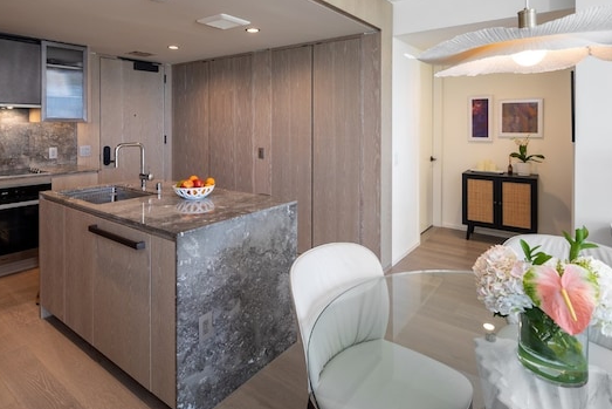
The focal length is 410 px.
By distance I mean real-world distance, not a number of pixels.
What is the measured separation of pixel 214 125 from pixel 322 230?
209 centimetres

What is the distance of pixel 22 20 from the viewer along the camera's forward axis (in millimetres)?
3253

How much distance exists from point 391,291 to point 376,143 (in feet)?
6.91

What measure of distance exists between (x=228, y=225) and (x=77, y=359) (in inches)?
52.4

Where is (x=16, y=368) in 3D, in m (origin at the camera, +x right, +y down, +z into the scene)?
(-1.69, 0.96, 2.34)

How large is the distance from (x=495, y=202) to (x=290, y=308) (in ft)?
11.5

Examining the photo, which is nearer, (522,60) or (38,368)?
(522,60)

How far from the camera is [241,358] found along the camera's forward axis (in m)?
2.25

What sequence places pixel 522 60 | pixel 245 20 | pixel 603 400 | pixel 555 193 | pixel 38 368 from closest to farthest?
pixel 603 400
pixel 522 60
pixel 38 368
pixel 245 20
pixel 555 193

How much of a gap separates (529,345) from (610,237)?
230cm

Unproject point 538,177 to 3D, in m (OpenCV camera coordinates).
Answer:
(2.77, -0.33, 4.95)

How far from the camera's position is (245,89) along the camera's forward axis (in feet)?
16.0

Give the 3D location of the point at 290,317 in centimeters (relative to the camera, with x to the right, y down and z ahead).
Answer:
(-10, 72, 263)

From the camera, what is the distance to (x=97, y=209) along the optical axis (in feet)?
7.40

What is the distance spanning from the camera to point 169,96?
5.77 metres

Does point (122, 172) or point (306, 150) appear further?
point (122, 172)

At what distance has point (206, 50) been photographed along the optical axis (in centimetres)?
468

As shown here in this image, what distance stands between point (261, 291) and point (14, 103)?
324 cm

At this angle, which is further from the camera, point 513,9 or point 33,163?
point 33,163

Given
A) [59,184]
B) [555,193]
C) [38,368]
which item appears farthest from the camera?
[555,193]

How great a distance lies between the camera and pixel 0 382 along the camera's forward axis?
2.22 m

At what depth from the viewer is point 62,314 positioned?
268cm

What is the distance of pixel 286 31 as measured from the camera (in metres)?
3.74
